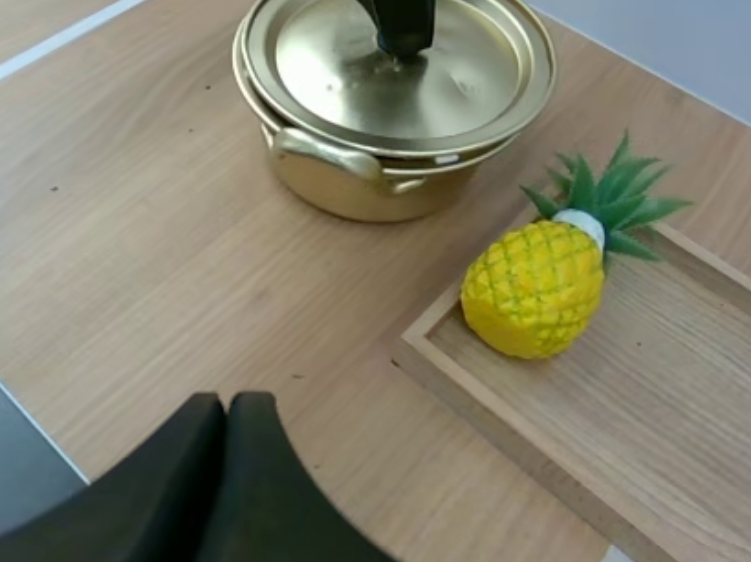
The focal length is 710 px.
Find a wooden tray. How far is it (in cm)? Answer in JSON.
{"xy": [711, 425], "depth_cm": 33.7}
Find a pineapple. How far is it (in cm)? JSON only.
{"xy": [532, 291], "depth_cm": 31.0}
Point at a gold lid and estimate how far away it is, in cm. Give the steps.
Position in the image: (478, 86)
Edges: (244, 62), (554, 62)
Size in the image = 554 − 244 = 310 px
Actual size ≈ 16.7 cm
Depth = focal length × actual size ÷ size in the image = 710 × 16.7 ÷ 310 = 38.2 cm
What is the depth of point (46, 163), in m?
0.417
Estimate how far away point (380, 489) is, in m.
0.317
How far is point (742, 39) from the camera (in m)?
0.448
